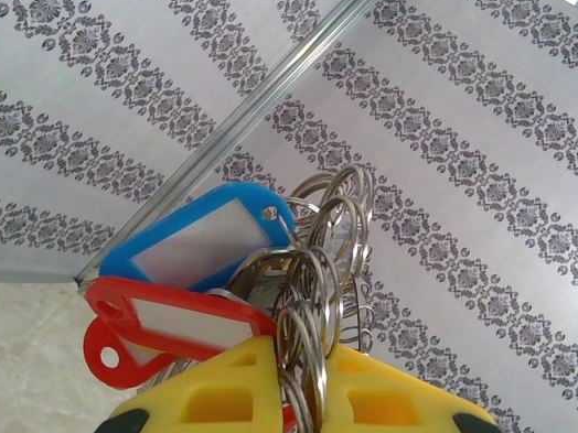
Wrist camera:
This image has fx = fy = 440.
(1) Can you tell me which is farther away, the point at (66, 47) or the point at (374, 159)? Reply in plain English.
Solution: The point at (374, 159) lies farther out.
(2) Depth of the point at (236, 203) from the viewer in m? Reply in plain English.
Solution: It's about 0.109 meters away.
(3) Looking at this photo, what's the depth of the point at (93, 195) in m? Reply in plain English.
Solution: That's 0.695 meters.
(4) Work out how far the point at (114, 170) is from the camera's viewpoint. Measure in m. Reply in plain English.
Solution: Maybe 0.688 meters.
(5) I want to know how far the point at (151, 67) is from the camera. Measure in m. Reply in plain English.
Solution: 0.591 meters, roughly.
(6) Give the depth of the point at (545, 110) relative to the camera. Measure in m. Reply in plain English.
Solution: Somewhere near 0.688 meters.
